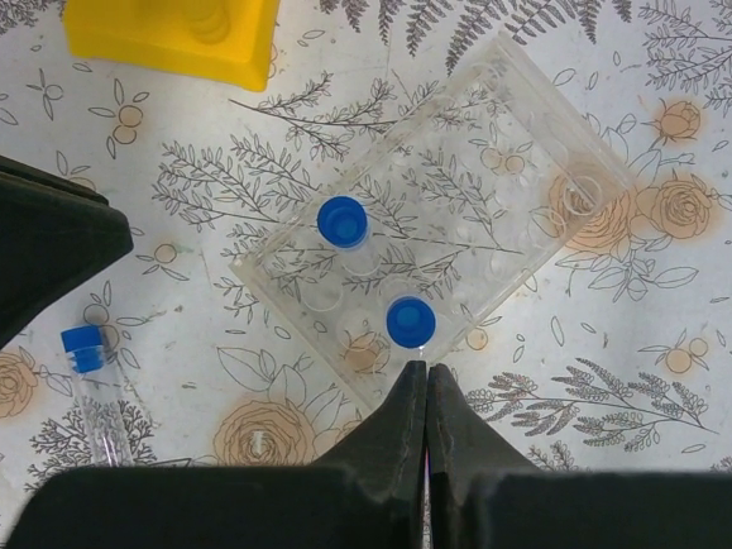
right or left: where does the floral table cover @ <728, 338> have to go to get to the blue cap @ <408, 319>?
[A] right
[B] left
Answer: B
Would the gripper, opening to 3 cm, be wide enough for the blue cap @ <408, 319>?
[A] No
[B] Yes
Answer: B
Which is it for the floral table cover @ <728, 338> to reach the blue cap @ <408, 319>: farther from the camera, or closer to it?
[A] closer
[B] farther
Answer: A
